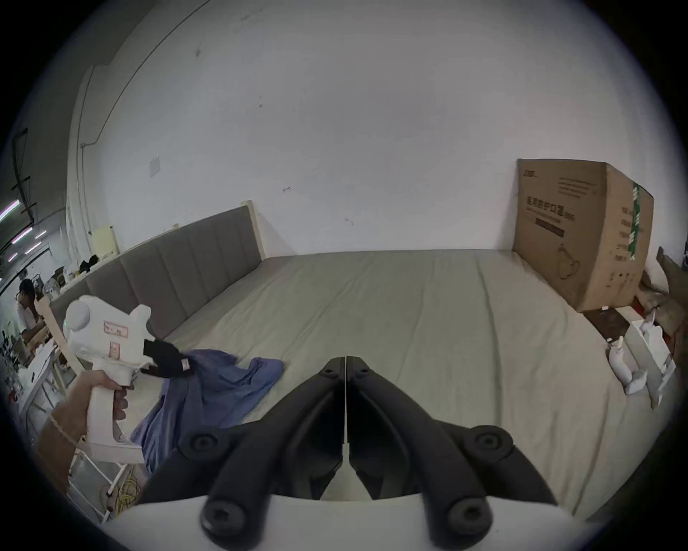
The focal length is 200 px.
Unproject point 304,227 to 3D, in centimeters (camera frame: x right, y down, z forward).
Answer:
(-22.7, -27.7, 112.3)

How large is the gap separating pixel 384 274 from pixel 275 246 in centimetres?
74.4

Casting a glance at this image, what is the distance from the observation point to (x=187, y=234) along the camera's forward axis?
698mm

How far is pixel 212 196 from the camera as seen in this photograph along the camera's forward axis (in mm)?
1150

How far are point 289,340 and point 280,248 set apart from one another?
2.660 ft

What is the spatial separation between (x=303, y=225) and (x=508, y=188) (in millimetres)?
1148

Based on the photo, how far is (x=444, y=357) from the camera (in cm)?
39.5

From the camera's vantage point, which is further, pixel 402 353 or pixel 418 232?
pixel 418 232

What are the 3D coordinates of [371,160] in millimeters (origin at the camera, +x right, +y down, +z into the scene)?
(132, -560, 885)

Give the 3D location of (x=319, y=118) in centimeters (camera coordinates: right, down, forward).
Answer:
(-12.6, -79.8, 82.9)

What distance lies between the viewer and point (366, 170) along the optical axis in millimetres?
912

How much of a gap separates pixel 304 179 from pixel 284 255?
0.480 m

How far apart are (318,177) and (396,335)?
868 millimetres

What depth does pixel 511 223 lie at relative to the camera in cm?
83.0

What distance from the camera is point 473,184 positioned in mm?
810

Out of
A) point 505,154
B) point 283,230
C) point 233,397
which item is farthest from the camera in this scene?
point 283,230

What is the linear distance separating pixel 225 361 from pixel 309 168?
0.955 meters

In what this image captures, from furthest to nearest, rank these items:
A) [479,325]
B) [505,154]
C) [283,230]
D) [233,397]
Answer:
[283,230] → [505,154] → [479,325] → [233,397]

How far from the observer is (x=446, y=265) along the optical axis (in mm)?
803

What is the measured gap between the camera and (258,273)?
102.7 centimetres

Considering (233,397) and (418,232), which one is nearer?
(233,397)

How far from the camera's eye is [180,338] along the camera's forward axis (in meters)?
0.562
